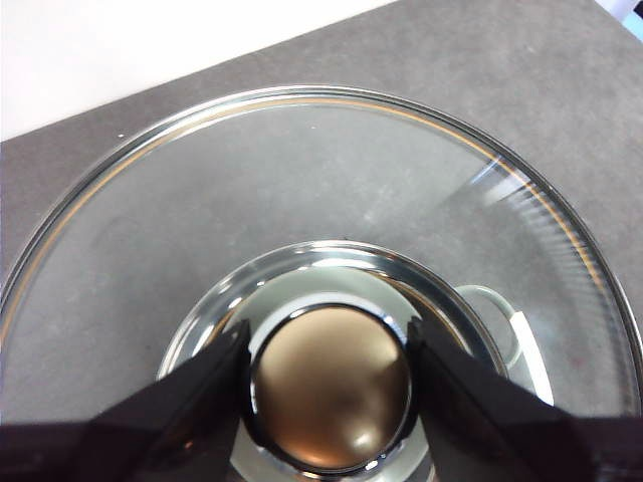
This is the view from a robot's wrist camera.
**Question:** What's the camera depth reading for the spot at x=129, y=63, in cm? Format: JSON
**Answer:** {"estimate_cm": 52.7}

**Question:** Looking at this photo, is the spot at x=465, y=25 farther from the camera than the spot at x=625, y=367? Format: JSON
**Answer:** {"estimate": true}

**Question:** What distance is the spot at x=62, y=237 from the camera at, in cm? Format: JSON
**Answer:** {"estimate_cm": 16.3}

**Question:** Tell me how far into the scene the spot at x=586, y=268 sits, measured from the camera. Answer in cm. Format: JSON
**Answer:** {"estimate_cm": 17.2}

